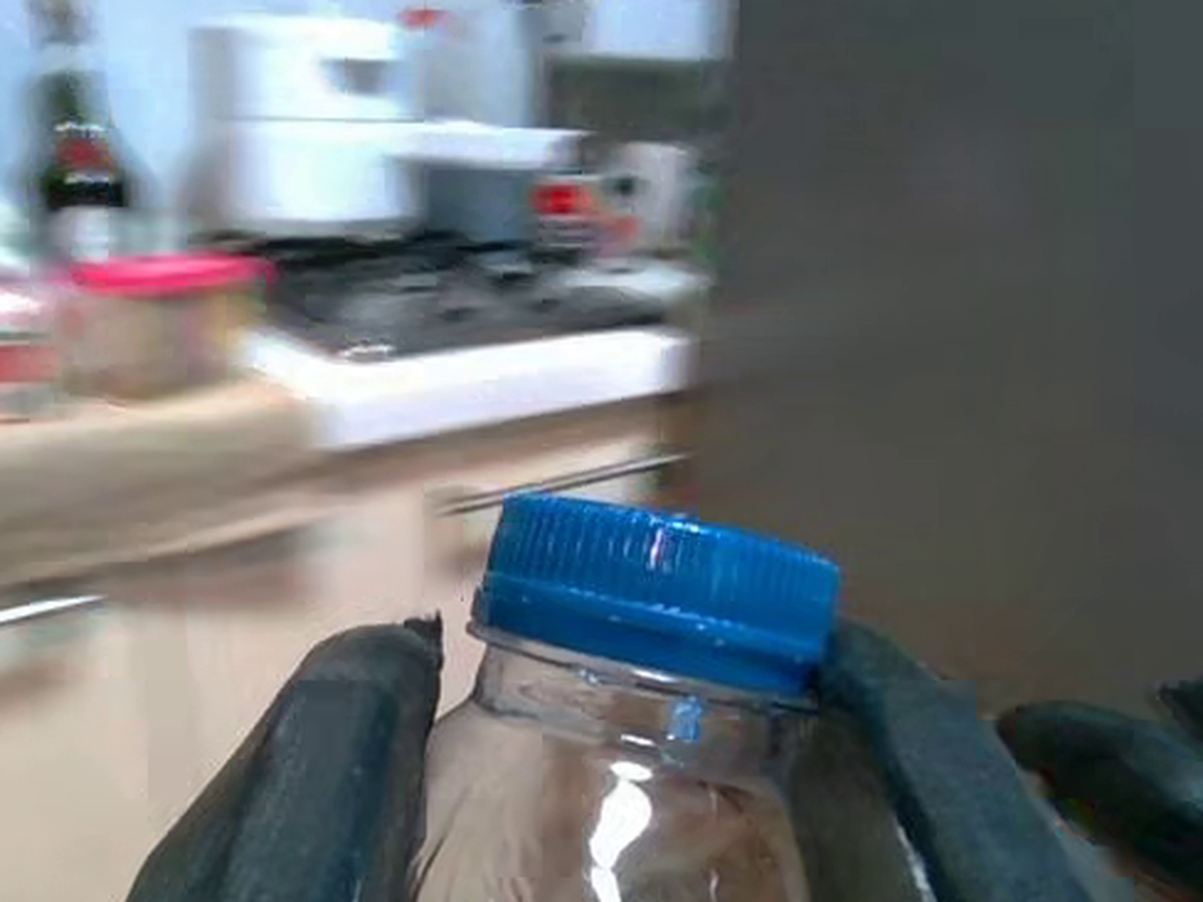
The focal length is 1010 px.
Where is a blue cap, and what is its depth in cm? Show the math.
Location: (642, 587)
Opposite edges: (491, 549), (830, 634)
Size in pixels = √((830 − 491)² + (634 − 549)²) = 349 px
Real size ≈ 3.2 cm
Distance = focal length × real size ÷ size in pixels = 1010 × 3.2 ÷ 349 = 9.3 cm
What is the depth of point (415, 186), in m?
0.893
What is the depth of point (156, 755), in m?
0.643
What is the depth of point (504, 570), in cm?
9.5
